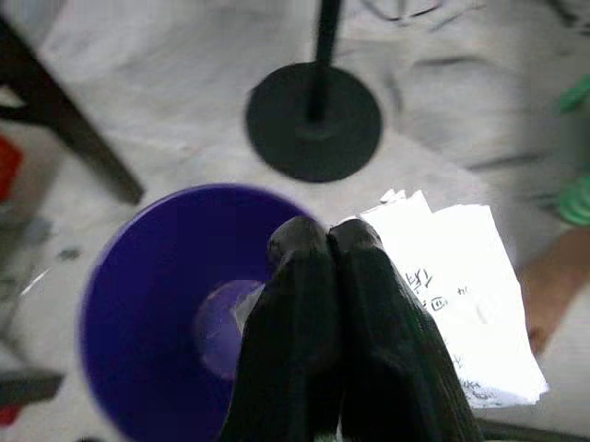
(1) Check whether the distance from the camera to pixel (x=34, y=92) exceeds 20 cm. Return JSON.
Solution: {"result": true}
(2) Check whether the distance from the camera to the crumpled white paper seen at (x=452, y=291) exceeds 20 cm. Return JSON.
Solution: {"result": false}
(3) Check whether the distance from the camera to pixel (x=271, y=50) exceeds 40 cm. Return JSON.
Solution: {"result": true}
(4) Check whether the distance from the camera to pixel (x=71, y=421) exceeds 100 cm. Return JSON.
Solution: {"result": false}
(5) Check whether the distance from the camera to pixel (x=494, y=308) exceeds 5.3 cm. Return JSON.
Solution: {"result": true}
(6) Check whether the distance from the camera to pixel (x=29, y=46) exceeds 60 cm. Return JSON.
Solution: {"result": false}
